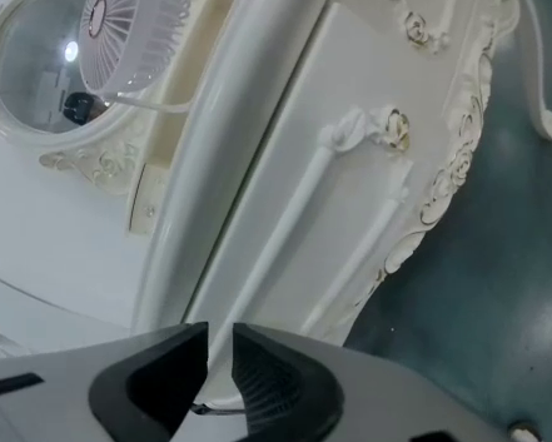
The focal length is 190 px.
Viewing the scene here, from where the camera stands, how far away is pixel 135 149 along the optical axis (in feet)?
1.19

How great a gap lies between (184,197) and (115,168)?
0.46m

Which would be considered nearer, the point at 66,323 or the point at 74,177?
the point at 74,177

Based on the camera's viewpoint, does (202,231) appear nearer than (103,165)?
Yes

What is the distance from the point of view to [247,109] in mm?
70

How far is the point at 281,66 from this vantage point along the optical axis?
70 mm

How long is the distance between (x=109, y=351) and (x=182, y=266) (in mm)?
51

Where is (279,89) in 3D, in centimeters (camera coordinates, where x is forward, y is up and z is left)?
(7.6, 5.7, -0.4)

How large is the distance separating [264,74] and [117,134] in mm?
472

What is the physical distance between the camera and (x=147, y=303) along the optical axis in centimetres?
8.4

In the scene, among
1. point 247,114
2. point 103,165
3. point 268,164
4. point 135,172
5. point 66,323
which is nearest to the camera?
point 247,114

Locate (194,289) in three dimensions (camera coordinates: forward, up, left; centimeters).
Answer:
(10.7, -4.4, 5.0)

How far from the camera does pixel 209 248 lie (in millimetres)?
104

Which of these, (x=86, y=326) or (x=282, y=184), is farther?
(x=86, y=326)

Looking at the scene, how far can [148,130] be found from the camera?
0.904 feet

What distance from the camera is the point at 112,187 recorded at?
36.9 centimetres

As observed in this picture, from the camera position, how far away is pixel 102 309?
55.5 cm

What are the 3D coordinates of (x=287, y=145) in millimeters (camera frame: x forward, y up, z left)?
(103, 41, -7)

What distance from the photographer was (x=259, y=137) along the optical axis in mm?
81

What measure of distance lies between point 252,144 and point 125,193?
1.603ft

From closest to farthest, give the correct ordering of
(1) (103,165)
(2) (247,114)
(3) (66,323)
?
(2) (247,114) → (1) (103,165) → (3) (66,323)

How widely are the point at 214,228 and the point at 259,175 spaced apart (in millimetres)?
37

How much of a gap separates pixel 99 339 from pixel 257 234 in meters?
1.00
